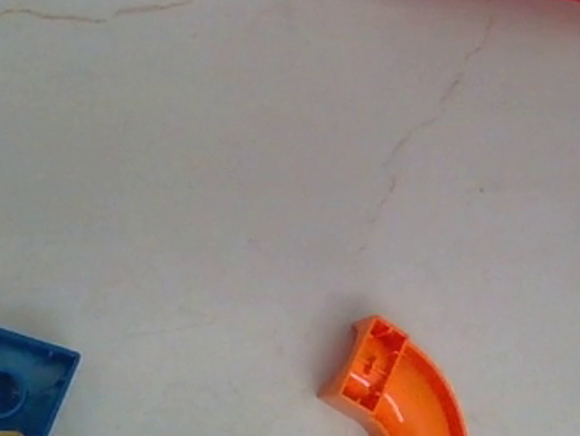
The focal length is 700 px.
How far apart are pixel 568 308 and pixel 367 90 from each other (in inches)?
5.10

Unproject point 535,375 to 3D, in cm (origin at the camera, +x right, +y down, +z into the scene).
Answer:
(10.2, 6.5, 27.9)

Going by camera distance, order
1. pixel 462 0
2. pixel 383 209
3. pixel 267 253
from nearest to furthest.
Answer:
1. pixel 267 253
2. pixel 383 209
3. pixel 462 0

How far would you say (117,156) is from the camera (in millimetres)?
246

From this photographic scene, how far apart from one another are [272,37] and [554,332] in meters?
0.172

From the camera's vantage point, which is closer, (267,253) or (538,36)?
(267,253)

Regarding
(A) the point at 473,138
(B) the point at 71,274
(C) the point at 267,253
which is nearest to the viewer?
(B) the point at 71,274

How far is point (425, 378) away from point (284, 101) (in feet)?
0.390

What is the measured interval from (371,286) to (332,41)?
0.104 metres

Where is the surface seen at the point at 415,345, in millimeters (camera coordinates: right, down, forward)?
(46, 46, 250)

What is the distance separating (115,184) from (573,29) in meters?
0.244

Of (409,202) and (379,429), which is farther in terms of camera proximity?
(409,202)

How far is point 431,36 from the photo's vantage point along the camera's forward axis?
12.15 inches

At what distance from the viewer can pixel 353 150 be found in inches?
10.98

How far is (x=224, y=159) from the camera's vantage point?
0.259m

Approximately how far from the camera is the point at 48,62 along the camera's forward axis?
0.247m

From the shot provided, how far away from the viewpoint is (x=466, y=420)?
0.863ft

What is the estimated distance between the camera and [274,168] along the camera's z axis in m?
0.265

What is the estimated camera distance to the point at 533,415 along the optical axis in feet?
0.898

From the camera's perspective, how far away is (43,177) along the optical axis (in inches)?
9.31

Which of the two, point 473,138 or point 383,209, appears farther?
point 473,138

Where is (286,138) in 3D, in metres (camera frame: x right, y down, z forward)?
(-0.001, -0.031, 0.270)

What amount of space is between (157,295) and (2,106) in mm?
80
